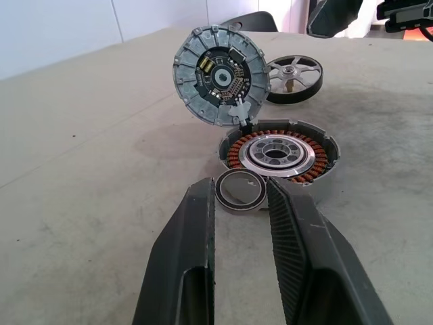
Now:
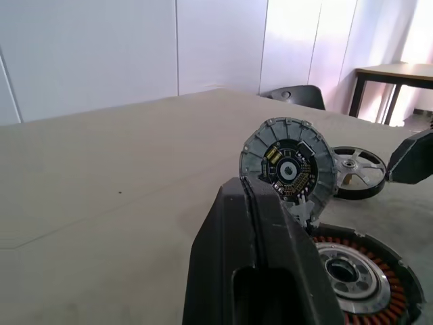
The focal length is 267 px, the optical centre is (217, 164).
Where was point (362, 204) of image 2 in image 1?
[304, 105]
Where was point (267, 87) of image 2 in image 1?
[216, 20]
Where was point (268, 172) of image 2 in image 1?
[203, 81]
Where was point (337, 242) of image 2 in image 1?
[274, 132]
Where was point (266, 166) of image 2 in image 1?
[200, 75]
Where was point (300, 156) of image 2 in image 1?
[232, 62]
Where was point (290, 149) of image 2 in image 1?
[222, 57]
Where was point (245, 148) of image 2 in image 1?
[175, 60]
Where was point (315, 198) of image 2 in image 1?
[251, 98]
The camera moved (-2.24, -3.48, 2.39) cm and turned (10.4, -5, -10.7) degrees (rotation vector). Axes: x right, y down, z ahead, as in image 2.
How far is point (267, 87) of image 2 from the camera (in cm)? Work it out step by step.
Same point in image 1: (216, 20)
Lens distortion: small
With the camera's turn undone = (216, 20) rotated by (-10.4, 5, 10.7) degrees = (259, 81)
Parallax in x = 259 - 267 = -8 px, too small to triangulate
Depth ≈ 99.0 cm
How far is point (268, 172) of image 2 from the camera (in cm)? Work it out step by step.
Same point in image 1: (203, 81)
Lens distortion: small
With the camera's turn undone = (203, 81) rotated by (-10.4, 5, 10.7) degrees = (237, 133)
Parallax in y = 133 - 172 = -39 px
Pixels from centre = 133 - 164 = -31 px
Depth = (focal length × move down - pixels from centre × move ahead) / parallax = (267 × (-3.48) - (-31) × 2.39) / (-39) = (-929.16 - (-74.09)) / (-39) = -855.07 / (-39) = 21.9 cm
